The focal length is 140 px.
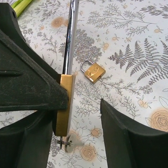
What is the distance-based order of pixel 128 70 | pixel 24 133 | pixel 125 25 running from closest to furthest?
pixel 24 133 → pixel 128 70 → pixel 125 25

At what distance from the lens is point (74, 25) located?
0.323 feet

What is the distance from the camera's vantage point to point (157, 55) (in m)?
0.275

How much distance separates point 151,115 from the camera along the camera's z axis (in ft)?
0.788

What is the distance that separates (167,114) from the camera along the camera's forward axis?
0.234m

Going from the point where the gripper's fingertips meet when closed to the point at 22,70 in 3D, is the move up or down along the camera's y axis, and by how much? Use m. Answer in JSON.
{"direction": "up", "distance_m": 0.030}

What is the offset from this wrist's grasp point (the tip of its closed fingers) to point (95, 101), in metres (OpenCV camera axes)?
(0.031, 0.014, 0.131)

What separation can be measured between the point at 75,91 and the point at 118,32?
170 mm

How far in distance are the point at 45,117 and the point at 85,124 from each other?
0.582 ft

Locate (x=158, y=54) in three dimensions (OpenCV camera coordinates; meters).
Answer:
(0.147, -0.058, 0.275)

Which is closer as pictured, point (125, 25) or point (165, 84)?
point (165, 84)

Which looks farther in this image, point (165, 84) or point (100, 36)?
point (100, 36)

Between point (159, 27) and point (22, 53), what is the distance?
307 mm

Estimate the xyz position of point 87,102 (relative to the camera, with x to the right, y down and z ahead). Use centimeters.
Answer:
(0.8, 3.8, 28.4)

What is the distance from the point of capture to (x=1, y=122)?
33.5 centimetres

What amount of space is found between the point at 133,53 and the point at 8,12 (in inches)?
9.34

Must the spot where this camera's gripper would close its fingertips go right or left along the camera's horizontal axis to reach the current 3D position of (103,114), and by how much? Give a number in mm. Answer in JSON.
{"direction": "right", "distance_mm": 25}

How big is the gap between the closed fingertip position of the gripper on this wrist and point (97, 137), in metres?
0.135

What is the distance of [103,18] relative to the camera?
0.352 metres

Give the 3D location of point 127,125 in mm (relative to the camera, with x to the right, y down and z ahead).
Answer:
(26, 24, 82)

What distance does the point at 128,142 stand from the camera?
0.213 feet

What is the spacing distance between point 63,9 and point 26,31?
136mm

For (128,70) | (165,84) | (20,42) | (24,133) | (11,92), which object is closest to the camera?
(24,133)

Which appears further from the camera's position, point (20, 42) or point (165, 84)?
point (165, 84)

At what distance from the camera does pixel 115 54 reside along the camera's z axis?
304 mm

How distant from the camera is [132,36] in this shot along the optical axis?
1.008 ft

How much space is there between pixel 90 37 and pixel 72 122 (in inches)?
8.16
